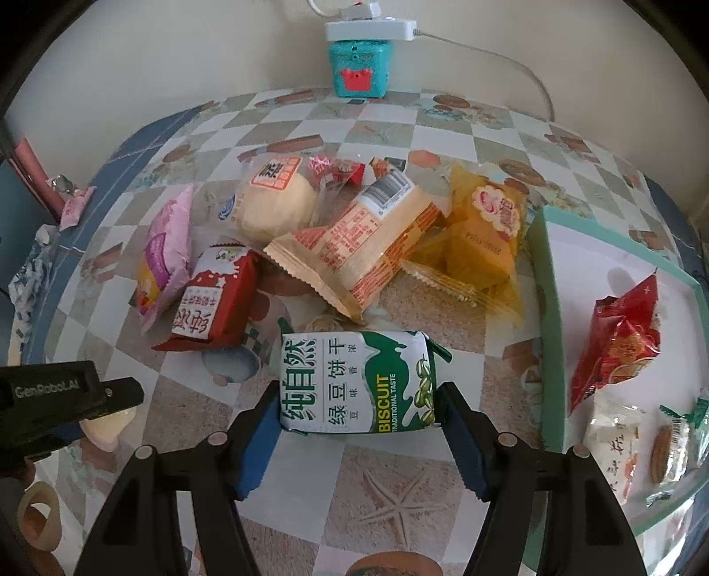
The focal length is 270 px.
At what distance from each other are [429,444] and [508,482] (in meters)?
0.073

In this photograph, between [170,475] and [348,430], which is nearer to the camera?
[170,475]

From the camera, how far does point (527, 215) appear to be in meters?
0.184

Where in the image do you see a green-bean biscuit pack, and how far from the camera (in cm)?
(357, 384), 9.9 cm

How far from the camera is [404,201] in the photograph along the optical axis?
141mm

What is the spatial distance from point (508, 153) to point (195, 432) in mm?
362

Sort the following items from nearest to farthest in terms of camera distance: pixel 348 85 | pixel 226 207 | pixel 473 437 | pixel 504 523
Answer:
pixel 504 523 < pixel 473 437 < pixel 226 207 < pixel 348 85

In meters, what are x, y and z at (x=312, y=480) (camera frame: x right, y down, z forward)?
(-0.024, 0.085, 0.118)

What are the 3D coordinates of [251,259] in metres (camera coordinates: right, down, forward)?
(-0.063, -0.031, 0.149)

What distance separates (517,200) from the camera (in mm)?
143

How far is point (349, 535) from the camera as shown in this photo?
0.104m

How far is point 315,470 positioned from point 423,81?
47.7cm

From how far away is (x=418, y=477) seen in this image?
0.116 meters

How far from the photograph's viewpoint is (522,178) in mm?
204

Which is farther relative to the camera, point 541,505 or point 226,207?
point 226,207

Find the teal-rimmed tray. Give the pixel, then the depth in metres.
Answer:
(547,310), 0.135 metres

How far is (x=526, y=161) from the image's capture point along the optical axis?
217mm

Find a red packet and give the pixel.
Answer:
(618, 341)

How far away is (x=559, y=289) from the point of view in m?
0.151

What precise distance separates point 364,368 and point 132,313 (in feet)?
0.649
